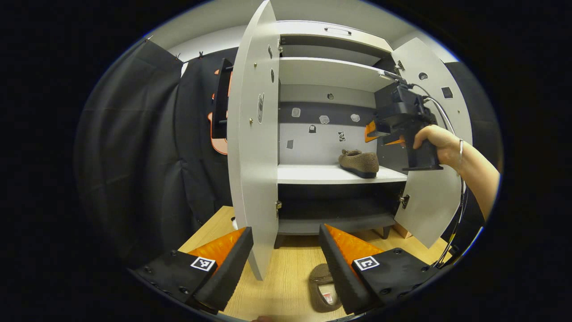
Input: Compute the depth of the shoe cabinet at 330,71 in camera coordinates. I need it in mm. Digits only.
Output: 464
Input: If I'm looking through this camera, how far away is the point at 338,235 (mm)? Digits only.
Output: 114
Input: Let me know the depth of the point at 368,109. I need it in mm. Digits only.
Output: 618
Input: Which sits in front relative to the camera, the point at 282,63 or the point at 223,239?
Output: point at 223,239
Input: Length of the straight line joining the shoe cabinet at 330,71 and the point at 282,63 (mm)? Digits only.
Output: 206
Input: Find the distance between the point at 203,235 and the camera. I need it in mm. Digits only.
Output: 464
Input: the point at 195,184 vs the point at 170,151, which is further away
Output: point at 195,184
